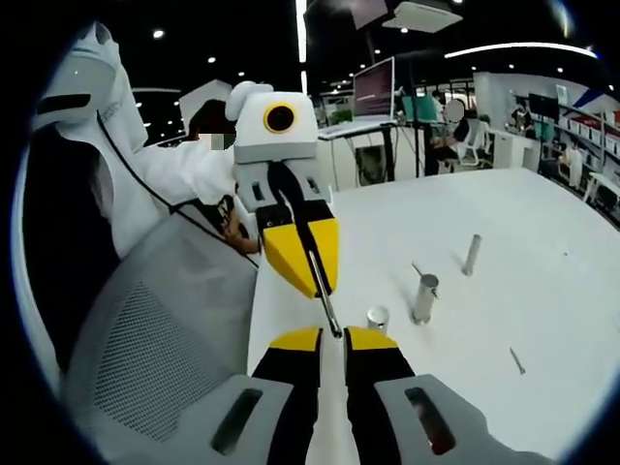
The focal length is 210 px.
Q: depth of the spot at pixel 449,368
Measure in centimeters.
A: 14.7 cm.
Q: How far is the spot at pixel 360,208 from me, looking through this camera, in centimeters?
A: 47.1 cm.
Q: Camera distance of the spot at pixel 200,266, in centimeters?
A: 25.4 cm.
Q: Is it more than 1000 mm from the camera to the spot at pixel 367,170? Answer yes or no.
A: Yes.
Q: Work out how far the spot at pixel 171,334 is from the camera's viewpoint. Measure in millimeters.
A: 165 mm.
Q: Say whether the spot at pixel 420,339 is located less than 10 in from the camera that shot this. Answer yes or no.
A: Yes.
